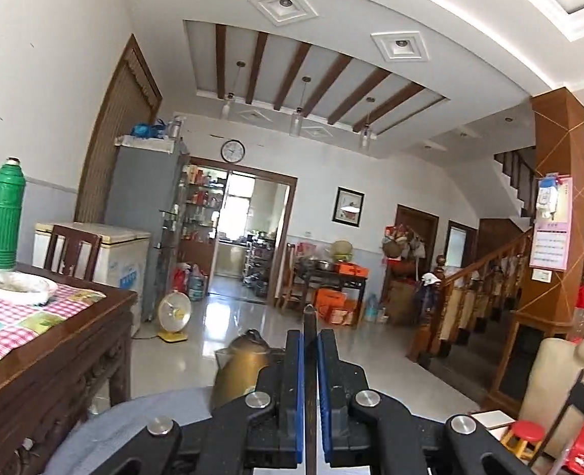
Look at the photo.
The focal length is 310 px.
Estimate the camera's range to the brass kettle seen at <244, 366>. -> Around 61.9 cm.
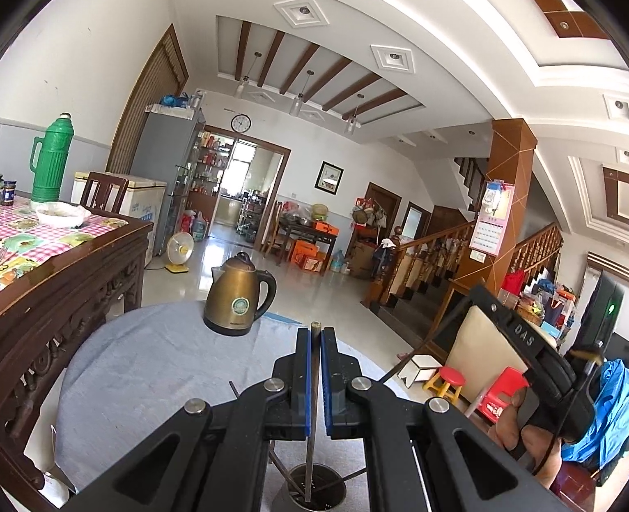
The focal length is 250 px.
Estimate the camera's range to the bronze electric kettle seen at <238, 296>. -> Around 66.1 cm.
